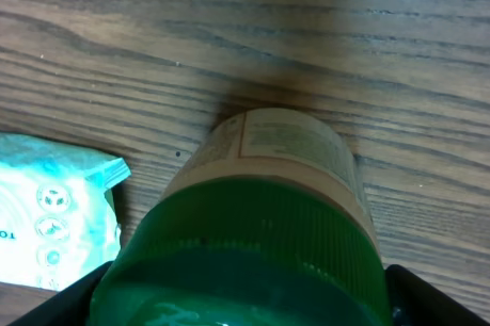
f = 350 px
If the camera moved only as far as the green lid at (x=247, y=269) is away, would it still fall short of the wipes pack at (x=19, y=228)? yes
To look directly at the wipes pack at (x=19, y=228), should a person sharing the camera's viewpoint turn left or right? left
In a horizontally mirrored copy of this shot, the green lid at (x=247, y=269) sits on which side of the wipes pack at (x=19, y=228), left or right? left
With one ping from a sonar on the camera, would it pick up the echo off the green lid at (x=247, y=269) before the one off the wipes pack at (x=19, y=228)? yes
